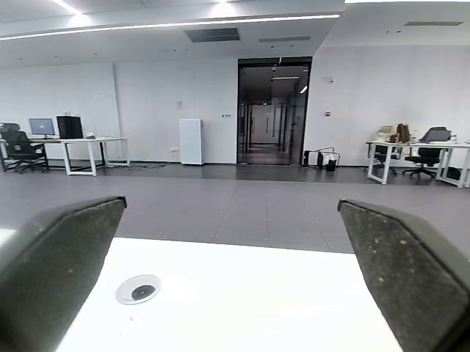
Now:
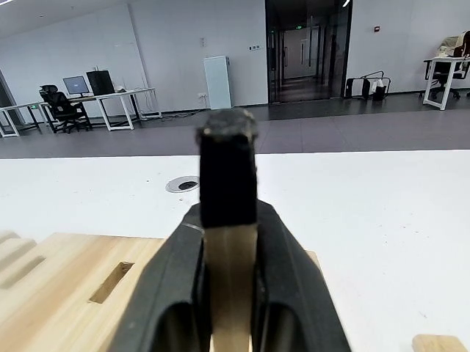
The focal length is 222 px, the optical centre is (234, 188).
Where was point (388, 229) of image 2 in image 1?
out of view
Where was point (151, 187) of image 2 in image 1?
[98, 292]
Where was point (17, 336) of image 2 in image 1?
out of view
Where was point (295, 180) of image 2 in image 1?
[260, 292]
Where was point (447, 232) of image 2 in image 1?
out of view
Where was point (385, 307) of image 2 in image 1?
out of view
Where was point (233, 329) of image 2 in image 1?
out of view
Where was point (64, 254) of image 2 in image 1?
out of view
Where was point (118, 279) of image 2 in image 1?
out of view
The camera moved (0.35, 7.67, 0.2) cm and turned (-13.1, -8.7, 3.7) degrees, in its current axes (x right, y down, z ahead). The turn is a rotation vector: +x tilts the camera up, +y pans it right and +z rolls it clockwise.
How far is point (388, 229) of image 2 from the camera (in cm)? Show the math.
In image 1: out of view, so can't triangulate
Depth by eye ≈ 20.8 cm
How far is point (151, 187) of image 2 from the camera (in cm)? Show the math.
In image 1: (98, 292)
Lens distortion: small
Without the rotation = (98, 292) rotated by (13.1, 8.7, -3.7) degrees = (153, 236)
Parallax in y = 236 − 187 = 49 px
Pixels from centre = 236 − 188 = 48 px
Depth = (focal length × move down − pixels from centre × move ahead) ÷ parallax = (222 × 7.67 − 48 × 0.2) ÷ 49 = (1702.74 − 9.6) ÷ 49 = 1693.14 ÷ 49 = 34.6 cm
